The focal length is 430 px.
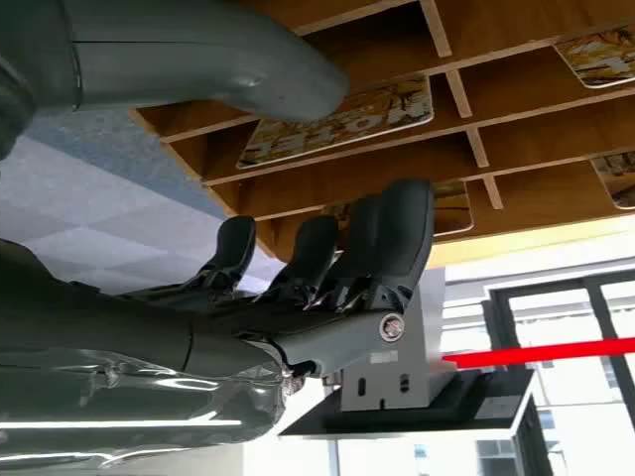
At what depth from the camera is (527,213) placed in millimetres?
195

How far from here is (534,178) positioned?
0.200 m

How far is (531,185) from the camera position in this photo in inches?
7.83

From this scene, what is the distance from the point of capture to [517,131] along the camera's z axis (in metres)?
0.179

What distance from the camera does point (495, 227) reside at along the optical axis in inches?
7.78

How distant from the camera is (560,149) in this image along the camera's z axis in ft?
0.558

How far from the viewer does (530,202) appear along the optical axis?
0.644 ft
